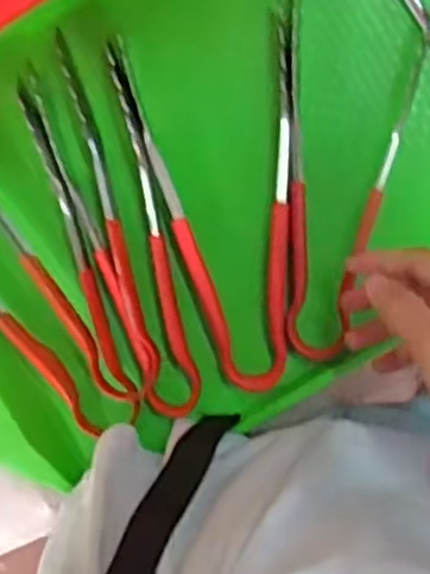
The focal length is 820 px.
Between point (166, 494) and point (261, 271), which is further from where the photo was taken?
point (261, 271)

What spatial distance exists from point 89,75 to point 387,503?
0.316 m

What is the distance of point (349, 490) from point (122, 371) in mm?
179

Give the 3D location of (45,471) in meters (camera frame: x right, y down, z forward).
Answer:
(-0.108, 0.118, 0.527)

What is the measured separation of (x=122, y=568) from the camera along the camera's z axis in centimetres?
37.5

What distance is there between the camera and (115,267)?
20.34 inches

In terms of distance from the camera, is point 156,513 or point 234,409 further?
point 234,409

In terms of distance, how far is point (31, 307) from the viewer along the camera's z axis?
55.8cm

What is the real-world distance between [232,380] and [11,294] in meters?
0.161

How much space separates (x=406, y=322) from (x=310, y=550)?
4.69 inches

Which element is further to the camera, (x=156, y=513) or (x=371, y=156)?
(x=371, y=156)

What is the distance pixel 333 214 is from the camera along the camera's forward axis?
546 mm

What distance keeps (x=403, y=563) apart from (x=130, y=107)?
0.297 meters

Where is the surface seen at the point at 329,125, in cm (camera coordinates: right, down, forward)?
(7.5, -10.6, 53.6)

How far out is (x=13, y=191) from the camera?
0.540 metres

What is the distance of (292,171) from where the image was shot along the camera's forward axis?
500mm

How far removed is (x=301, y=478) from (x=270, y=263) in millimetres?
142

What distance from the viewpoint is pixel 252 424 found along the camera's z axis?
52.7 centimetres

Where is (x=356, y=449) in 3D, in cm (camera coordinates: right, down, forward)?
(8.2, 9.5, 47.3)

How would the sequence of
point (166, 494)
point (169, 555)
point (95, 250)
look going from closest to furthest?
point (169, 555), point (166, 494), point (95, 250)

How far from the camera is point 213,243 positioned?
533 mm

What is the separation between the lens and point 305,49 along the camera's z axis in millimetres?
525

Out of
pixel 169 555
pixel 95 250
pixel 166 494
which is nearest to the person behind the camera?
pixel 169 555
